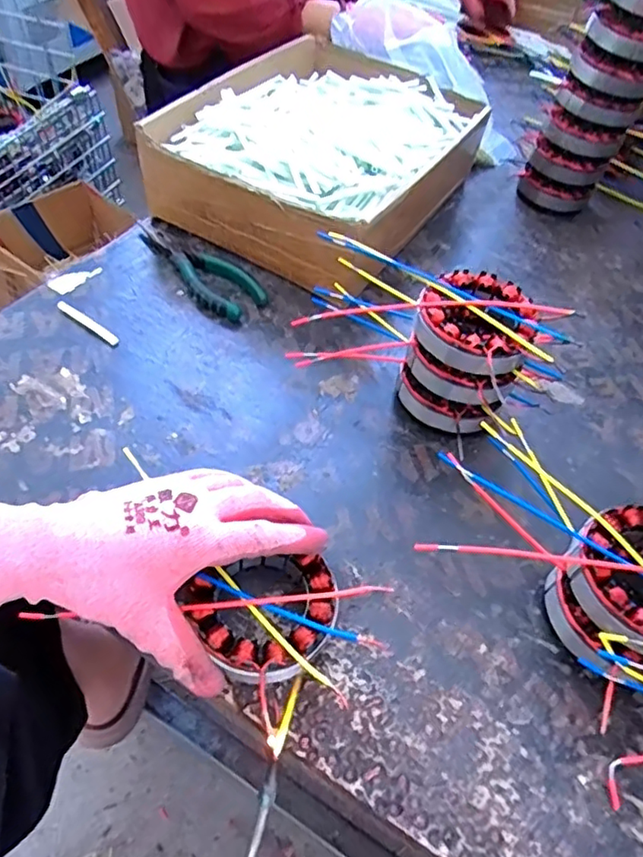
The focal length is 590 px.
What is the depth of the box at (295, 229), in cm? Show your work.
Opposite edges: (140, 120), (412, 239)
Actual size ≈ 30.8 cm
Apparent size = √((412 - 140)² + (239 - 120)²) = 297 px
Depth = focal length × actual size / apparent size = 590 × 30.8 / 297 = 61.2 cm
